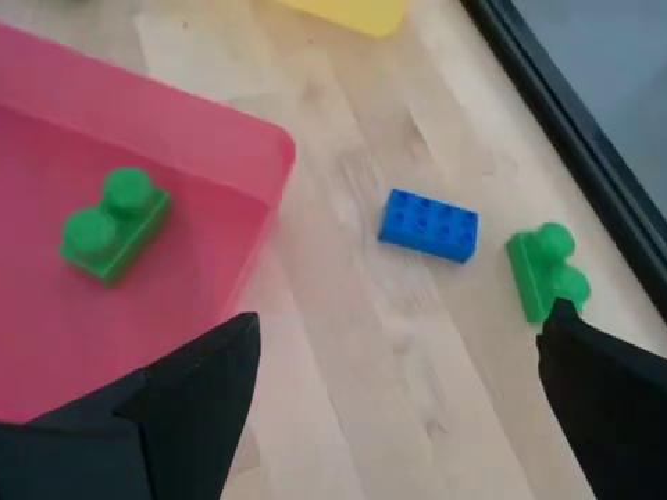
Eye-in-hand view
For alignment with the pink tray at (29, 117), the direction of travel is left.
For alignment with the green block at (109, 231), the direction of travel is left.
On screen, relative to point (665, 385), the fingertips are higher.
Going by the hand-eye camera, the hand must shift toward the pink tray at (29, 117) up.
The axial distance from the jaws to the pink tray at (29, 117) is 8 in.
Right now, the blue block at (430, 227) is 8 in from the gripper tips.
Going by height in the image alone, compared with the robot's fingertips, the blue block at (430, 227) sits higher.
